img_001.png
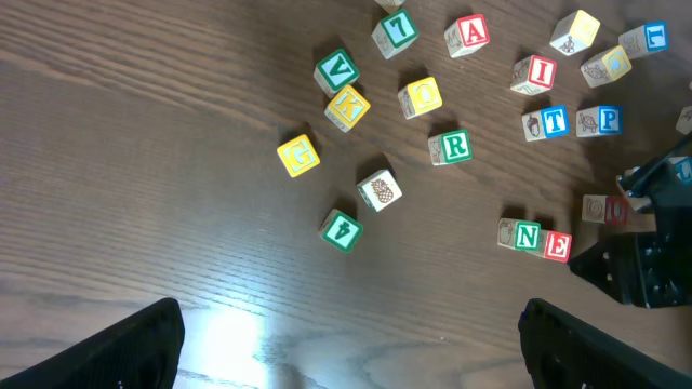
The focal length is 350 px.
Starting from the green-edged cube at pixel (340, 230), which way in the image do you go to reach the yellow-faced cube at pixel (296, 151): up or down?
Up

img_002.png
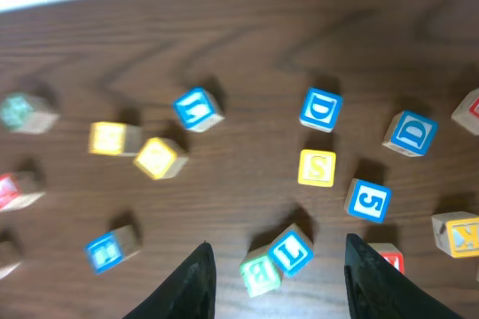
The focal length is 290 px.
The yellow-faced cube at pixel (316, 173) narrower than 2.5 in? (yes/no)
Yes

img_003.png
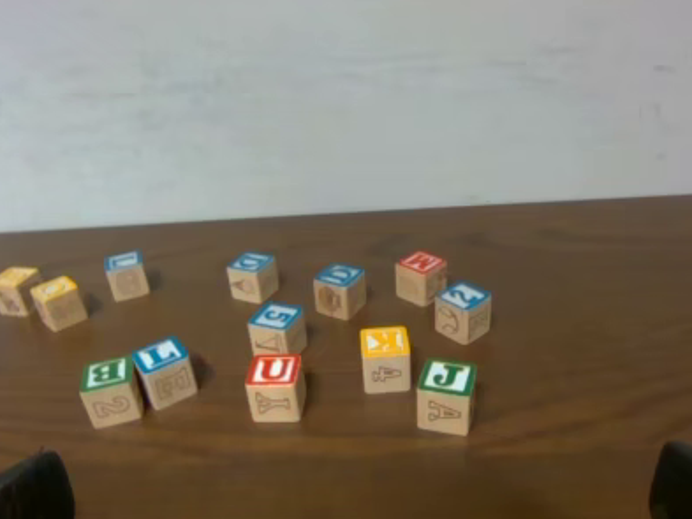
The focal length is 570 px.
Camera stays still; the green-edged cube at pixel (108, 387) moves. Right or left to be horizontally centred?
Right

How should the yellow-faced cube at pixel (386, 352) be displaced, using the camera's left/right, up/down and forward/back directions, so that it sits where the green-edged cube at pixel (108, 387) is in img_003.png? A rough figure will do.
Left by 7 in, down by 1 in, back by 0 in

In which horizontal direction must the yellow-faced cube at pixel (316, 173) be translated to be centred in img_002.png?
Left

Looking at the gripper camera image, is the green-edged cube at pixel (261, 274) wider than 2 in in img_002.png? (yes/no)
No

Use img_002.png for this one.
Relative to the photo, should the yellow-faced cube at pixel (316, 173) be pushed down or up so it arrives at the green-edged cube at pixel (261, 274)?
Down

